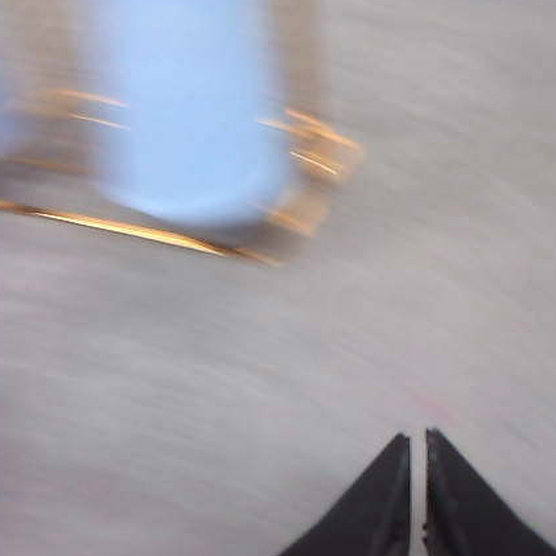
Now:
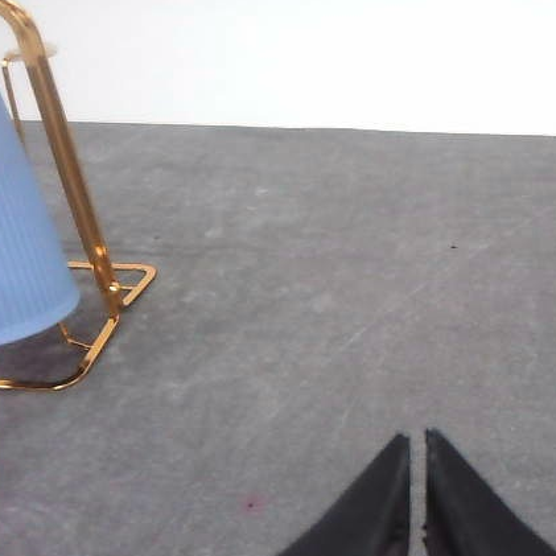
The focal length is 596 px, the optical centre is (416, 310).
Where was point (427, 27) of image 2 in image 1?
out of view
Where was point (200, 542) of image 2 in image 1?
hidden
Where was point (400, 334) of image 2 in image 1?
out of view
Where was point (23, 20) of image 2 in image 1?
out of view
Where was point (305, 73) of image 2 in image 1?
out of view
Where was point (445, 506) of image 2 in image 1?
on the gripper
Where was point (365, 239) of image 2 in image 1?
out of view
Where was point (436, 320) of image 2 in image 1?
out of view
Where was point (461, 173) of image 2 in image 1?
out of view
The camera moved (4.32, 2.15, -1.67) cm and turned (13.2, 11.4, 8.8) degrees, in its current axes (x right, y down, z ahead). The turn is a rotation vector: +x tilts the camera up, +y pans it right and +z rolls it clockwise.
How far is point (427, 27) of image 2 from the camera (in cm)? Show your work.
In image 1: out of view, so can't triangulate
Depth by eye ≈ 63.4 cm
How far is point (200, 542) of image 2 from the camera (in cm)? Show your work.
In image 1: hidden, so can't triangulate
Depth by eye ≈ 23.7 cm
